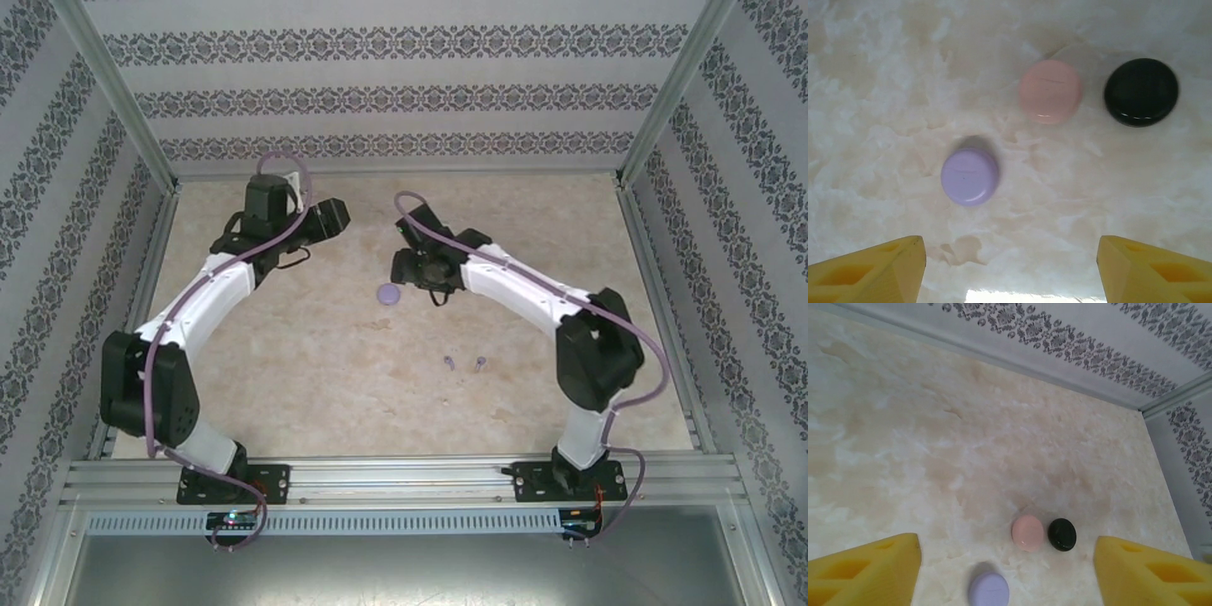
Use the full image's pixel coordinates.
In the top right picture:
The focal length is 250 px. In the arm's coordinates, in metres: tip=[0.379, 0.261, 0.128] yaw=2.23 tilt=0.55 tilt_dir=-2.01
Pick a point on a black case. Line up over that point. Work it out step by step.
Black case: at (1141, 92)
Going straight down, the gripper lands at: (1048, 201)
Gap right in the image ≈ 0.067 m
Gap up in the image ≈ 0.081 m
Image right, in the arm's axes = (cos(yaw), sin(yaw)) = (cos(2.23), sin(2.23)) = (-0.612, 0.790)
Image up, in the arm's axes = (-sin(yaw), cos(yaw)) = (-0.790, -0.612)
Move = gap right × image right + gap up × image up = 0.067 × (-0.612, 0.790) + 0.081 × (-0.790, -0.612) = (-0.105, 0.003) m
New position = tip + move = (0.379, 0.261) + (-0.105, 0.003) = (0.274, 0.264) m
Distance to move = √((-0.105)² + 0.003²) = 0.105 m
Lined up to begin with (within 0.02 m)? 0.105 ≥ 0.02, so no
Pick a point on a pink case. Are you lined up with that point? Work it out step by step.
Pink case: at (1050, 90)
Going straight down, the gripper lands at: (1048, 201)
Gap right in the image ≈ 0.005 m
Gap up in the image ≈ 0.086 m
Image right, in the arm's axes = (cos(yaw), sin(yaw)) = (cos(2.23), sin(2.23)) = (-0.612, 0.790)
Image up, in the arm's axes = (-sin(yaw), cos(yaw)) = (-0.790, -0.612)
Move = gap right × image right + gap up × image up = 0.005 × (-0.612, 0.790) + 0.086 × (-0.790, -0.612) = (-0.071, -0.049) m
New position = tip + move = (0.379, 0.261) + (-0.071, -0.049) = (0.308, 0.212) m
Distance to move = √((-0.071)² + (-0.049)²) = 0.086 m
Lined up (within 0.02 m)? 0.086 ≥ 0.02, so no
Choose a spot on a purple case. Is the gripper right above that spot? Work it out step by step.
Purple case: at (970, 176)
Going straight down, the gripper lands at: (1048, 201)
Gap right in the image ≈ -0.061 m
Gap up in the image ≈ 0.021 m
Image right, in the arm's axes = (cos(yaw), sin(yaw)) = (cos(2.23), sin(2.23)) = (-0.612, 0.790)
Image up, in the arm's axes = (-sin(yaw), cos(yaw)) = (-0.790, -0.612)
Move = gap right × image right + gap up × image up = -0.061 × (-0.612, 0.790) + 0.021 × (-0.790, -0.612) = (0.021, -0.061) m
New position = tip + move = (0.379, 0.261) + (0.021, -0.061) = (0.400, 0.200) m
Distance to move = √(0.021² + (-0.061)²) = 0.065 m
Lined up (within 0.02 m)? 0.065 ≥ 0.02, so no
